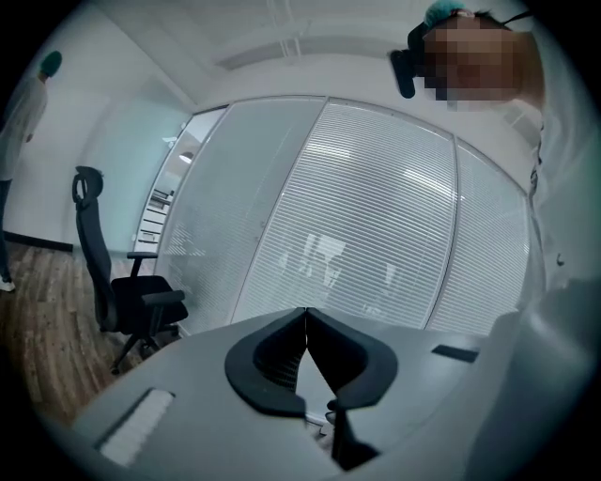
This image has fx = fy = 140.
Q: Need depth of the point at 236,174 from the camera. In centimeters, please. Digits only.
A: 99.5
Q: At what distance from the camera does the point at 227,235 appear (centimeters)? Digits only.
A: 92.9
Q: In this image, is the point at 328,244 over 30 cm away from the camera? (Y/N)
A: Y.
Q: Give the depth of the point at 351,179 relative to the camera. In centimeters, please. Digits only.
A: 79.4
